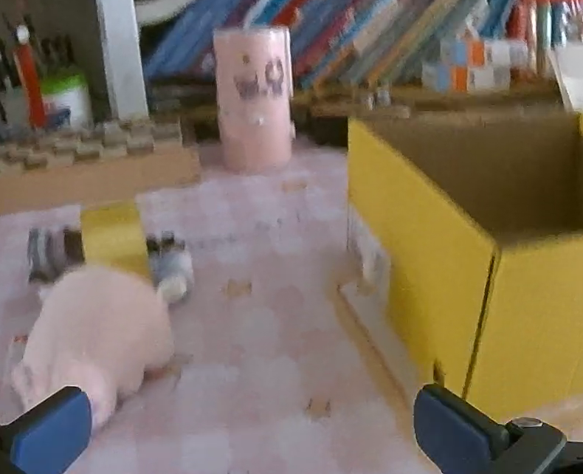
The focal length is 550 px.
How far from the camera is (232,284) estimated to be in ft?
1.43

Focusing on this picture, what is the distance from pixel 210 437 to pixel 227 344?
0.276ft

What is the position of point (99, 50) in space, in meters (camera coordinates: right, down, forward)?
(-0.328, -0.327, 0.881)

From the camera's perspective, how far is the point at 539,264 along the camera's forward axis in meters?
0.24

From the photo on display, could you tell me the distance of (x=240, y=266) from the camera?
1.503ft

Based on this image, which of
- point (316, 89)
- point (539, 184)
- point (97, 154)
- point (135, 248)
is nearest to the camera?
point (135, 248)

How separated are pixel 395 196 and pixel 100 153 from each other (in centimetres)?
38.1

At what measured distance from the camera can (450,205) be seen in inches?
10.80

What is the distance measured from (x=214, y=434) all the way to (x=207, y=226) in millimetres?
261

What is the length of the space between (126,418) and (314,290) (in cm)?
17.9

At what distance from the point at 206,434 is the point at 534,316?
0.19 meters

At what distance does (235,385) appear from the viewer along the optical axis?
33.4cm

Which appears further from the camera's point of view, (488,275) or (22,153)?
(22,153)

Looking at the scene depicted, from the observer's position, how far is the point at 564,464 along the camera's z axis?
80 millimetres

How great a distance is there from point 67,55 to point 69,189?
0.39m

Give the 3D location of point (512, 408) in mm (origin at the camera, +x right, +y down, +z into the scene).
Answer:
(129, 98, 291)

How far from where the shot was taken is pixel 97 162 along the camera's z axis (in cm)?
57.9

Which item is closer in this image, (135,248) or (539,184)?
(135,248)

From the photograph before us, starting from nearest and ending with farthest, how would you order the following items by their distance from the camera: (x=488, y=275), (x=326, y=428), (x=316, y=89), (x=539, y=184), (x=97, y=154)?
(x=488, y=275) < (x=326, y=428) < (x=539, y=184) < (x=97, y=154) < (x=316, y=89)

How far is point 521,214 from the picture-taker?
492 mm

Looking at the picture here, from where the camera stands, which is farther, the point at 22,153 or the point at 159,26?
the point at 159,26

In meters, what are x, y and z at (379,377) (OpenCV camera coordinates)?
(0.056, 0.087, 0.335)

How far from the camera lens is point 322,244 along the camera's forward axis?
19.28 inches
